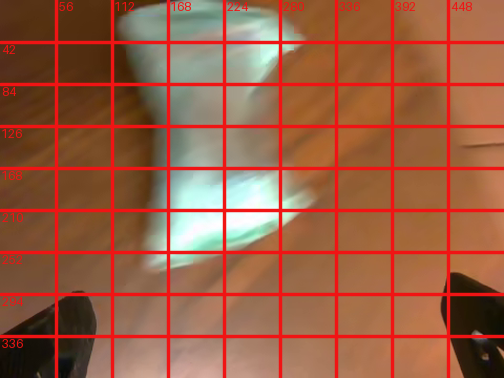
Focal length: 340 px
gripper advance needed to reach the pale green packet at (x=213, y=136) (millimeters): 110
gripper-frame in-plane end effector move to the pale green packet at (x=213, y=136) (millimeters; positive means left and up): (+25, +19)
